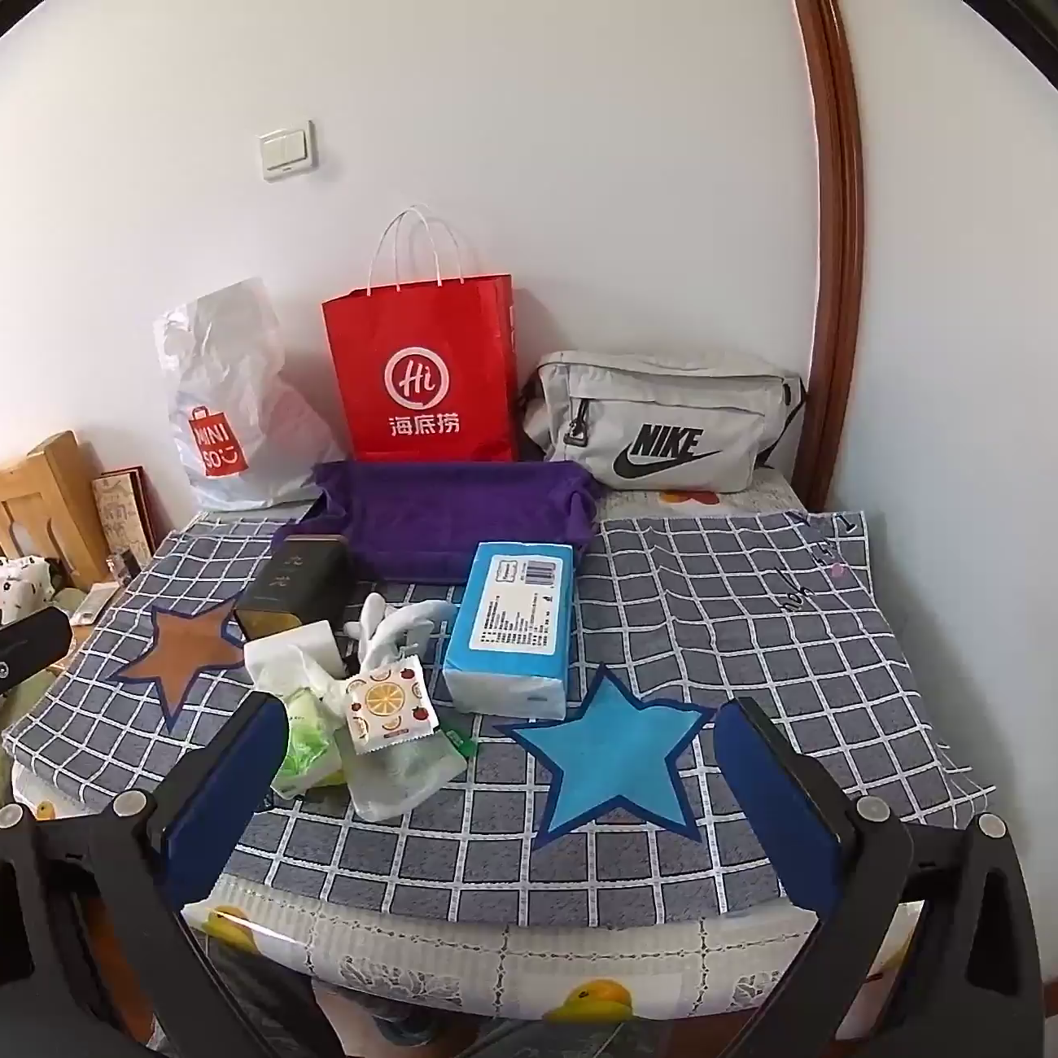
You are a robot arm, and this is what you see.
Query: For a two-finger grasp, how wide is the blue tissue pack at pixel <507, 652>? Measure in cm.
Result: 9.0 cm
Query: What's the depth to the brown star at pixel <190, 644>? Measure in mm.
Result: 455 mm
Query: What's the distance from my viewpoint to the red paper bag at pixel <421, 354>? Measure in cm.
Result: 59.0 cm
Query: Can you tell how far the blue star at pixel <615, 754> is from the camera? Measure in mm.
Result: 341 mm
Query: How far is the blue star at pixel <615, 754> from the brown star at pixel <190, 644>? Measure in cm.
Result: 43.3 cm
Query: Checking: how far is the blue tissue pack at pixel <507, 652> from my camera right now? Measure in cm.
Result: 36.5 cm
